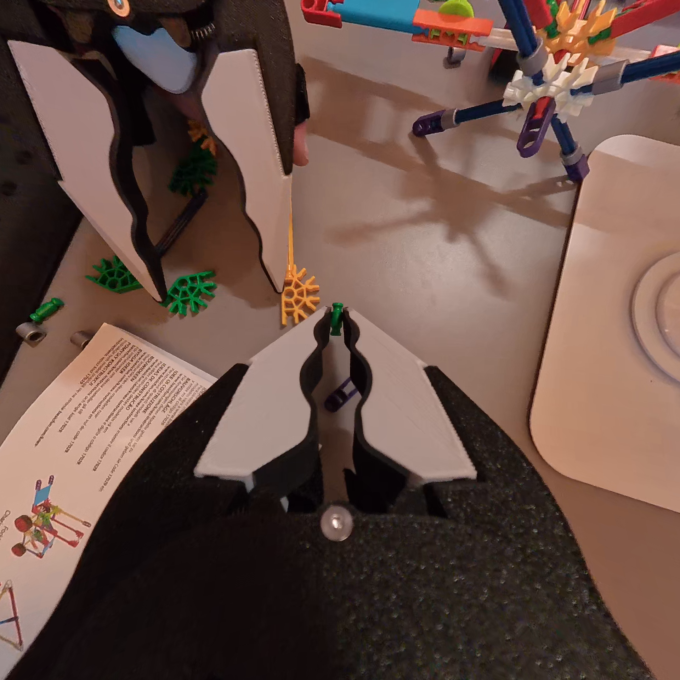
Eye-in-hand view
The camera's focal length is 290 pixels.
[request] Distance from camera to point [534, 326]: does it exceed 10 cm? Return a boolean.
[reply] True
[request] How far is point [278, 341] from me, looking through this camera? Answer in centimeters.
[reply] Approximately 10.6 cm.
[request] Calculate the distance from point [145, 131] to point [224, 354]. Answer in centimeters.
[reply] Close to 12.9 cm.
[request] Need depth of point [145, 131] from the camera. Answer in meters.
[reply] Its depth is about 0.156 m.
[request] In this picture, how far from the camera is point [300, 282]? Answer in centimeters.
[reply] Depth: 17.9 cm.
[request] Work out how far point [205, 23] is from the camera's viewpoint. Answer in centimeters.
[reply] That's 9.9 cm.
